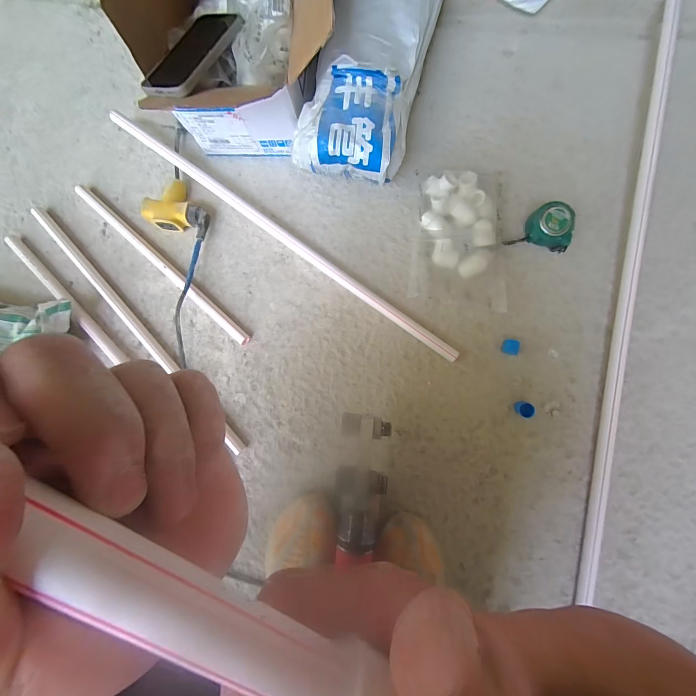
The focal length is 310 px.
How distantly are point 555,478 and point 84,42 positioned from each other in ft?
3.91

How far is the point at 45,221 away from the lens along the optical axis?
60.4 centimetres

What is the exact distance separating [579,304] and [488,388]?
195mm

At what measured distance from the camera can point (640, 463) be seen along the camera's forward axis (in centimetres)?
46.9

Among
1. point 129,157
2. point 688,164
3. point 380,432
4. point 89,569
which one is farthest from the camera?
point 129,157

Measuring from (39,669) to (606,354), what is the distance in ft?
2.05

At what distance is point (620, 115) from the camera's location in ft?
1.70

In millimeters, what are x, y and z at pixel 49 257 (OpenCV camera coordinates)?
(-569, -172, 598)

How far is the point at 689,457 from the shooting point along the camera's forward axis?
467mm

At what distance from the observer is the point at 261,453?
0.54 meters

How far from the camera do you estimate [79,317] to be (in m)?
0.57

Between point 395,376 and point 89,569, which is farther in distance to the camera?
point 395,376

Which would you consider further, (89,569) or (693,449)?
(693,449)

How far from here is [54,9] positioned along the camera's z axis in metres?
0.67

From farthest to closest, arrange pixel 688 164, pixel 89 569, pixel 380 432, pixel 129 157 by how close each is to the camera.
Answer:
1. pixel 129 157
2. pixel 688 164
3. pixel 380 432
4. pixel 89 569

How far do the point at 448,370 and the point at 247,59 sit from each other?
1.692ft

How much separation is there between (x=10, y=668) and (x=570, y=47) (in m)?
0.89

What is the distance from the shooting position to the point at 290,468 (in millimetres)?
532

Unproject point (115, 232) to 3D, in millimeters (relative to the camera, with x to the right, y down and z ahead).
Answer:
(-445, -222, 602)

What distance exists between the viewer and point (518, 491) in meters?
0.49

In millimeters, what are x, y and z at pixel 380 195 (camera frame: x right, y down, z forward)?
(57, -272, 561)

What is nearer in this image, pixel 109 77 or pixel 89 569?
pixel 89 569

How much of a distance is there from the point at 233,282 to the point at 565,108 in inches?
25.69
